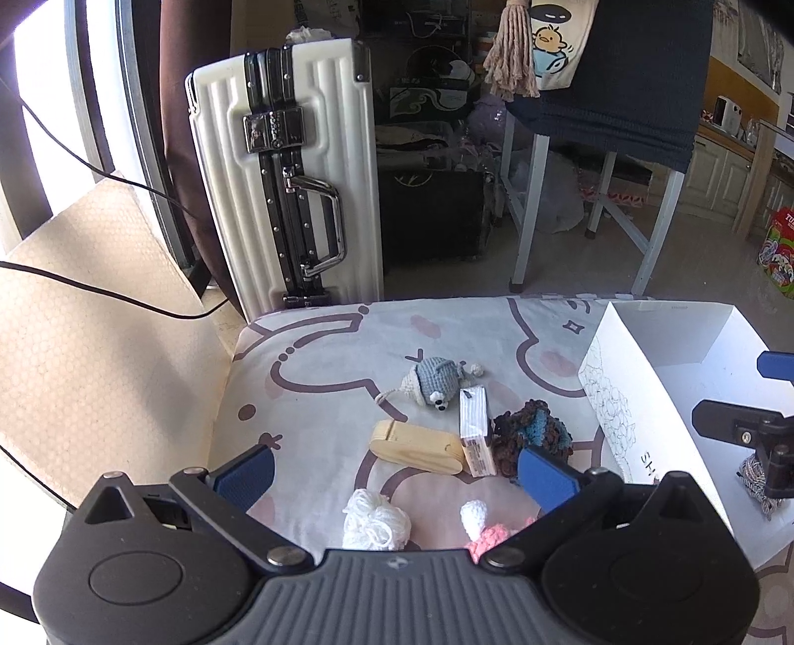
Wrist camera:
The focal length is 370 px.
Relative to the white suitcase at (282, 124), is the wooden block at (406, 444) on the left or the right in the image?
right
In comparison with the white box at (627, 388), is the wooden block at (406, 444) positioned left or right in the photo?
left
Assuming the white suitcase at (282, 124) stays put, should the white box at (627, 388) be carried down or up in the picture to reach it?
up
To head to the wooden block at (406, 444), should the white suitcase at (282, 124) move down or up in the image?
down
